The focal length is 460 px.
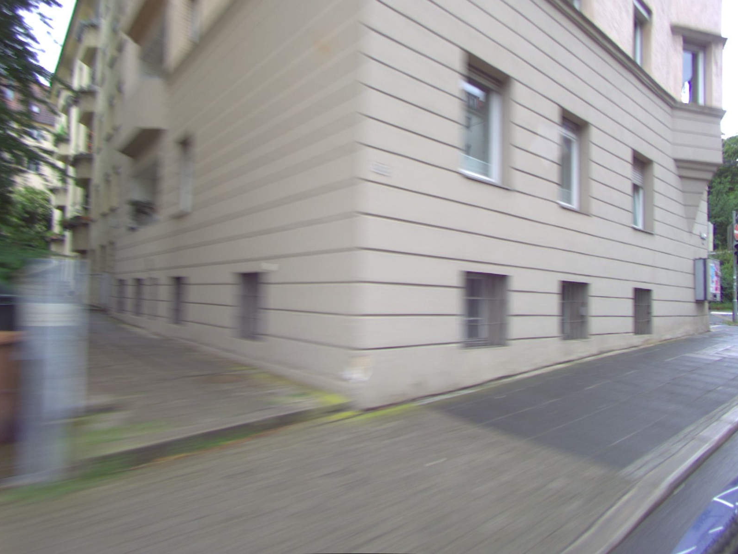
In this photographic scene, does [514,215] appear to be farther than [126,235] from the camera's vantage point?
No

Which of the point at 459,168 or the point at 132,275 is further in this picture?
the point at 132,275

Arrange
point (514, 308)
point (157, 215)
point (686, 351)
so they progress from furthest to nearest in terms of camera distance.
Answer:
point (157, 215) → point (686, 351) → point (514, 308)

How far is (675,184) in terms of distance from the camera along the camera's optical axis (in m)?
10.8

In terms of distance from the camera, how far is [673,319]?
1056cm

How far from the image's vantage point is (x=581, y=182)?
822cm

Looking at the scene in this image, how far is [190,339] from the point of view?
833cm

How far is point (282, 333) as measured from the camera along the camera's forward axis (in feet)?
19.0

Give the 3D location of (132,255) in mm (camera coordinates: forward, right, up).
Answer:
(11925, -6247, 556)

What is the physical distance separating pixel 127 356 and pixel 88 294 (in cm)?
1591

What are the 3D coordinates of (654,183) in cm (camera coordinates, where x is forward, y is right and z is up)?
(1015, 625, 197)

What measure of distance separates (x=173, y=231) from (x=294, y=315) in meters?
5.15

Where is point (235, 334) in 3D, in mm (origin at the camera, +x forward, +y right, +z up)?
(6928, -2037, -843)

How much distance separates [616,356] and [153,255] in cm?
965

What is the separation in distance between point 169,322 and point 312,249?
5.53m

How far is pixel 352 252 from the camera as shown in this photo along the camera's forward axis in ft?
15.6

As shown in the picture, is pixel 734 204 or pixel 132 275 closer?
pixel 132 275

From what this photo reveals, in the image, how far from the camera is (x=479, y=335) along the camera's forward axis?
6768mm

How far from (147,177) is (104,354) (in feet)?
22.6

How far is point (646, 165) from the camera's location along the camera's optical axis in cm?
1024

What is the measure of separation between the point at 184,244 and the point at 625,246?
8551 millimetres

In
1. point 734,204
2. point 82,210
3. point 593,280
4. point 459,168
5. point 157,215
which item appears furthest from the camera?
point 734,204

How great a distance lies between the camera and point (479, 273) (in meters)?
6.22
